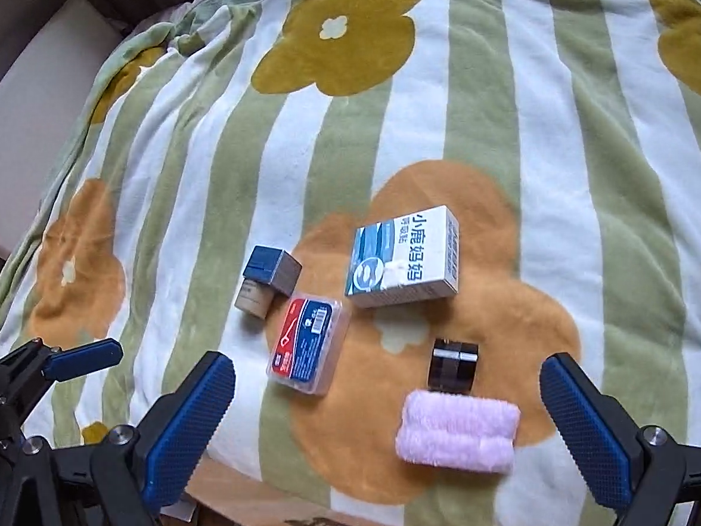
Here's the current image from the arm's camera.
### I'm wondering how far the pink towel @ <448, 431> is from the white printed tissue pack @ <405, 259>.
It comes to 12.0 centimeters.

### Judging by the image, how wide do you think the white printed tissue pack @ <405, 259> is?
I'd say 8.2 centimeters.

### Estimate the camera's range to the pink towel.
Roughly 20.8 centimeters.

